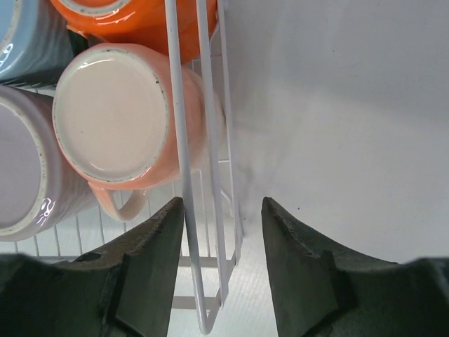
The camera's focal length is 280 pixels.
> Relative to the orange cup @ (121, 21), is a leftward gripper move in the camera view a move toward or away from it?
toward
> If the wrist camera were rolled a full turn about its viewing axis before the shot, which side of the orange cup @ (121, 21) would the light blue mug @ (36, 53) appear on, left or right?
left
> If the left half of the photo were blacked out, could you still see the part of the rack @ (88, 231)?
no
